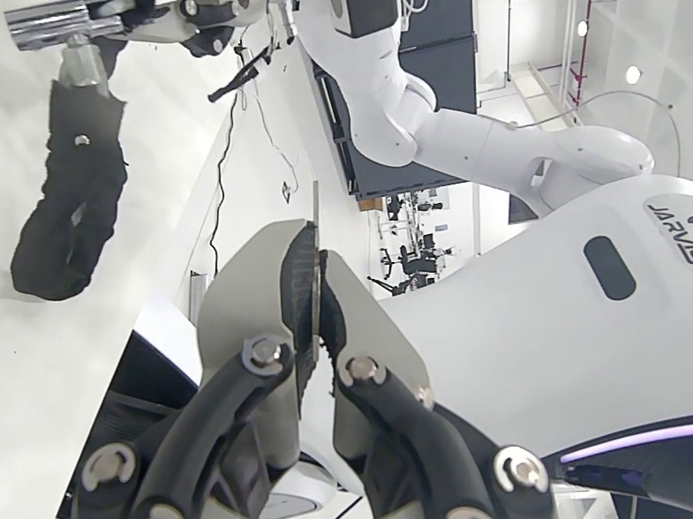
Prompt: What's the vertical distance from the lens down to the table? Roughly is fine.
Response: 265 millimetres

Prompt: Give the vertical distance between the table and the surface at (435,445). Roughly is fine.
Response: 261 millimetres

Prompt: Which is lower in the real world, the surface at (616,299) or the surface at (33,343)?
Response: the surface at (33,343)

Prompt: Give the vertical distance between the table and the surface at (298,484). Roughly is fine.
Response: 86 millimetres

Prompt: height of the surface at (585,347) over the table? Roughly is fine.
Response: 374 millimetres

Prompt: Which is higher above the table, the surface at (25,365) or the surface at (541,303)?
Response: the surface at (541,303)

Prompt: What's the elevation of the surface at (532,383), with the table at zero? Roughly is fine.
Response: 332 millimetres

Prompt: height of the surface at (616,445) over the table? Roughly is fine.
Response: 382 millimetres

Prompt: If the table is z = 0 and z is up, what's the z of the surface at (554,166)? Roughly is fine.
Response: 433 millimetres

